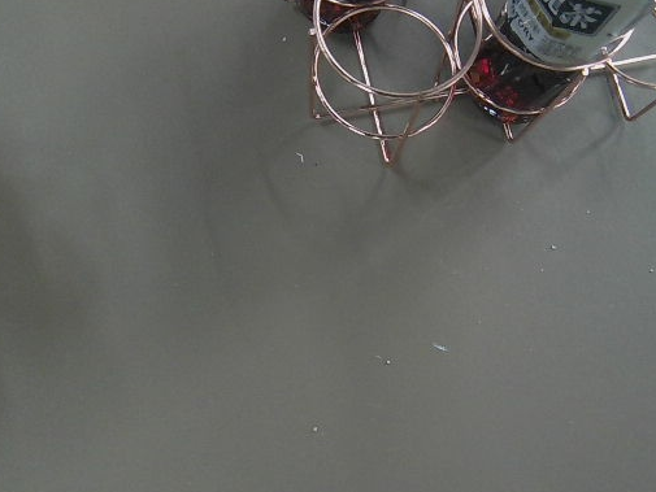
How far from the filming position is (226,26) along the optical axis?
422 mm

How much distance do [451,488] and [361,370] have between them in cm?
9.1

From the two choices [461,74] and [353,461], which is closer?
[461,74]

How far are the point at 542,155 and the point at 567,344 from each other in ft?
0.430

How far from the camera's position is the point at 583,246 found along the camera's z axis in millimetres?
405

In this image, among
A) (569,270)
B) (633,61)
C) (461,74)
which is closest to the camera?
(461,74)

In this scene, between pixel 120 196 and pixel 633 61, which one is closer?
pixel 120 196

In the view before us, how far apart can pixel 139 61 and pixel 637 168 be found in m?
0.352

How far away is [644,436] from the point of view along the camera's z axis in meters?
0.384

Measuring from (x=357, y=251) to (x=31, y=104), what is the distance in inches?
9.26

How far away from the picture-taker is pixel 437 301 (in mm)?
394

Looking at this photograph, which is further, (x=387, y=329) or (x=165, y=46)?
(x=165, y=46)

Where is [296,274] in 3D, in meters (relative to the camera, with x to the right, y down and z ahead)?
(-0.020, 0.019, 0.394)

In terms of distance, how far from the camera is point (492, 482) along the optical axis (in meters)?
0.375

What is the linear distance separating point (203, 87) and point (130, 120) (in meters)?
0.053

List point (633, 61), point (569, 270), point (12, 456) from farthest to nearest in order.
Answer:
point (633, 61) → point (569, 270) → point (12, 456)

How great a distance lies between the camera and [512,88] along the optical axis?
0.359 m

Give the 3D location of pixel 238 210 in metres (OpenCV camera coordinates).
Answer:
(-0.059, -0.023, 0.400)

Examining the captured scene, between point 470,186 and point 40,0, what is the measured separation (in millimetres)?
319

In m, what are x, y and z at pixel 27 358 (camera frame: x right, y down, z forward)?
(-0.183, 0.069, 0.379)

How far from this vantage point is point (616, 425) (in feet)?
1.261

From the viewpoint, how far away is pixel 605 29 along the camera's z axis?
10.49 inches

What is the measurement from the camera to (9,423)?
0.372m
